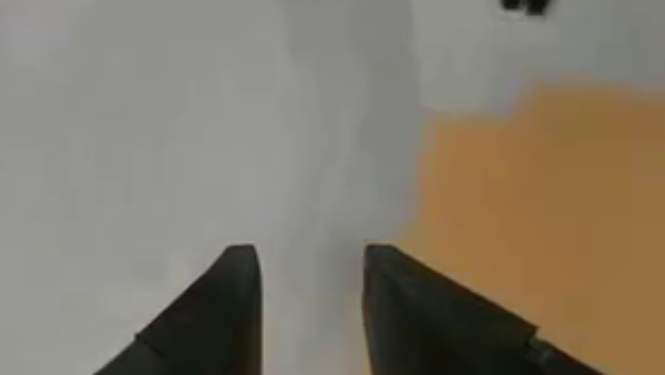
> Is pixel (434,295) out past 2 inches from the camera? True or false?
true
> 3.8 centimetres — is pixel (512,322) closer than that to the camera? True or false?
false
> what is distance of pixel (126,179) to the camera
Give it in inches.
11.7 inches
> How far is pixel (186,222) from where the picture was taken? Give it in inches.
11.0 inches
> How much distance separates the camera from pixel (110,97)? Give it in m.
0.330 metres
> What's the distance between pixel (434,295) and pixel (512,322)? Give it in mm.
10 millimetres
